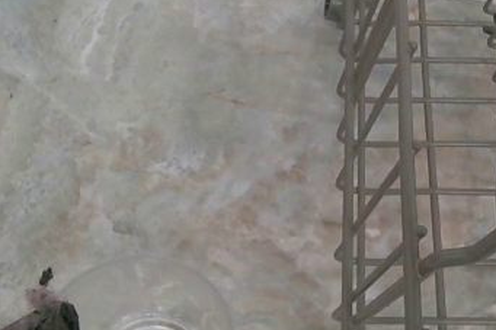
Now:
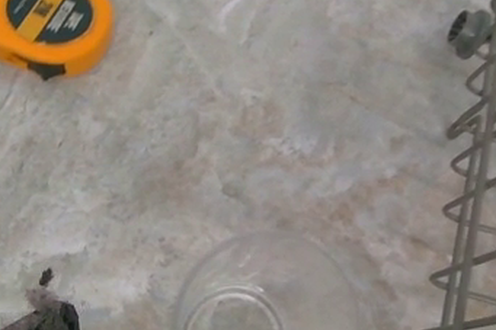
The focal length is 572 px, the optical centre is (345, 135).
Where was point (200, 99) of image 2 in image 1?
[73, 146]
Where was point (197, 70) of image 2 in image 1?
[65, 119]
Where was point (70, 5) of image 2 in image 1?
out of view
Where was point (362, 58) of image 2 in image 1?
[239, 59]
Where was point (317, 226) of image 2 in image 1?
[220, 237]
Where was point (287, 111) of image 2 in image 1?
[167, 132]
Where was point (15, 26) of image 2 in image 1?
out of view
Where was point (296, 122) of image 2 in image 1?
[179, 141]
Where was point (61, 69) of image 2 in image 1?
out of view
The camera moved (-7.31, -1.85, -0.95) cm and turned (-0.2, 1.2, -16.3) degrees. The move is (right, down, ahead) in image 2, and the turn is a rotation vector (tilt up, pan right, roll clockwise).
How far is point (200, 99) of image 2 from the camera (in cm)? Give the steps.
Match in image 1: (73, 146)
Lens distortion: small
Without the rotation = (73, 146) rotated by (0.2, -1.2, 16.3) degrees = (67, 65)
Disparity in x = 67 - 200 = -133 px
Pixels from centre = 67 - 345 = -278 px
Depth = (focal length × move right - pixels from centre × move ahead) / disparity = (572 × (-7.31) - (-278) × (-0.95)) / (-133) = (-4181.32 - 264.1) / (-133) = -4445.42 / (-133) = 33.4 cm
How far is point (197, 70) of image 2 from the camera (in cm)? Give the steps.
Match in image 1: (65, 119)
Lens distortion: small
Without the rotation = (65, 119) rotated by (0.2, -1.2, 16.3) degrees = (66, 36)
Disparity in x = 66 - 197 = -131 px
Pixels from centre = 66 - 345 = -279 px
Depth = (focal length × move right - pixels from centre × move ahead) / disparity = (572 × (-7.31) - (-279) × (-0.95)) / (-131) = (-4181.32 - 265.05) / (-131) = -4446.37 / (-131) = 33.9 cm
